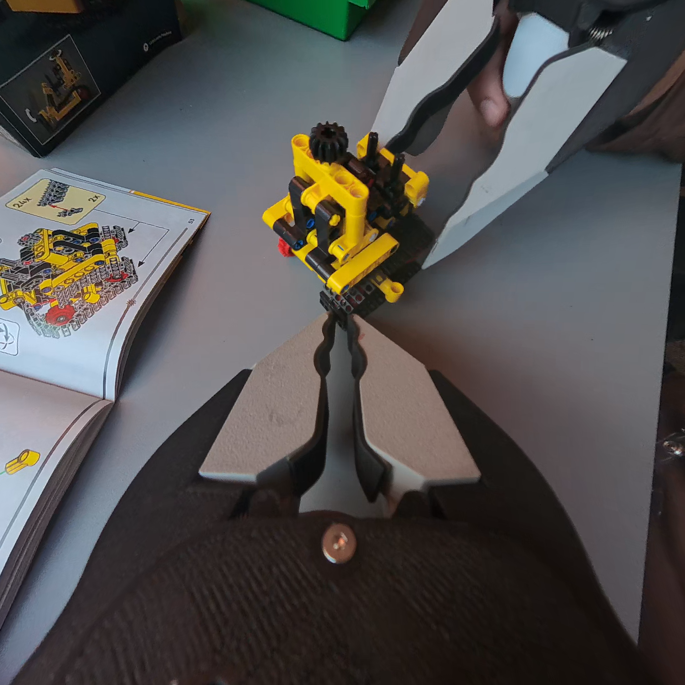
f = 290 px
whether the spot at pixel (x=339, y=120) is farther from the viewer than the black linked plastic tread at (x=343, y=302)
yes
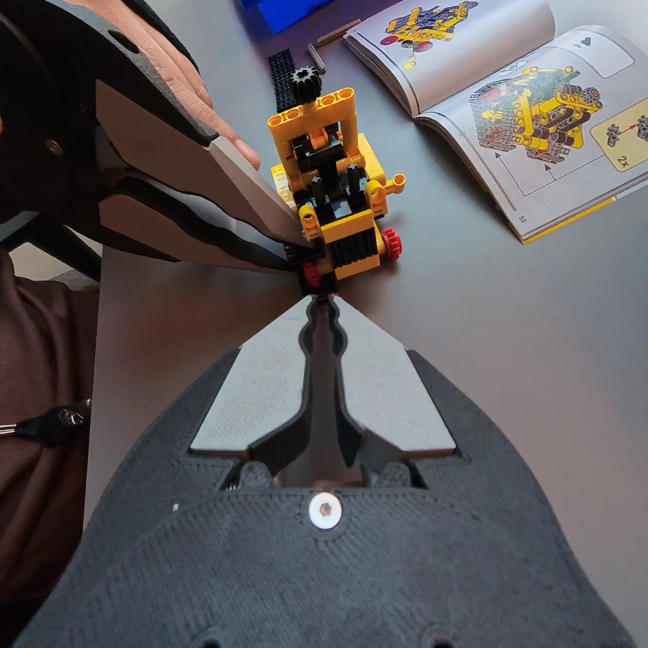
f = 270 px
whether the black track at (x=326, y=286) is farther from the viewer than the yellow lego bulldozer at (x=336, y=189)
yes
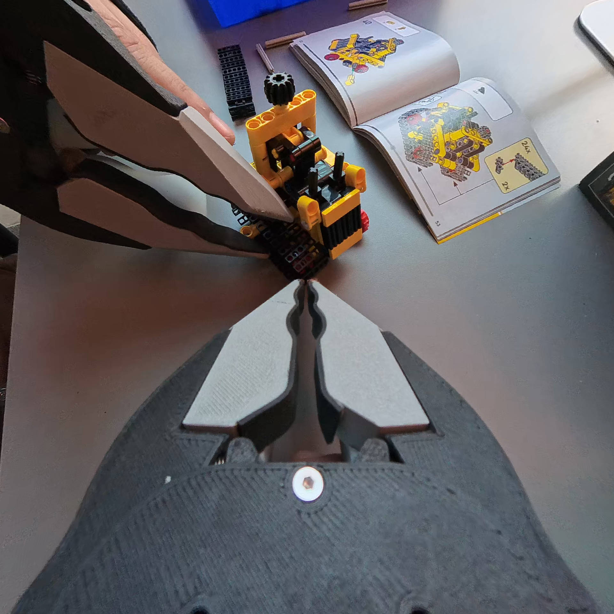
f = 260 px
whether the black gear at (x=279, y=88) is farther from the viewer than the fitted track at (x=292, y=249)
no
